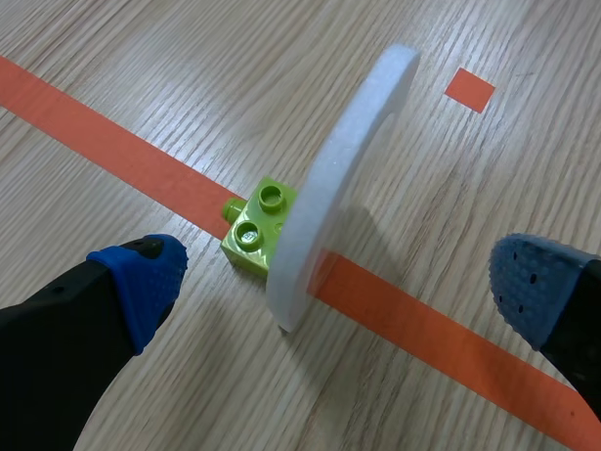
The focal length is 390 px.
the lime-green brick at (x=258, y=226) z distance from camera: 140 mm
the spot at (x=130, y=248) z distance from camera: 94 mm
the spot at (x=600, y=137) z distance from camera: 181 mm
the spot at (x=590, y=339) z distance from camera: 79 mm
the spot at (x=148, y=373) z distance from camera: 143 mm
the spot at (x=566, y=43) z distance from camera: 199 mm
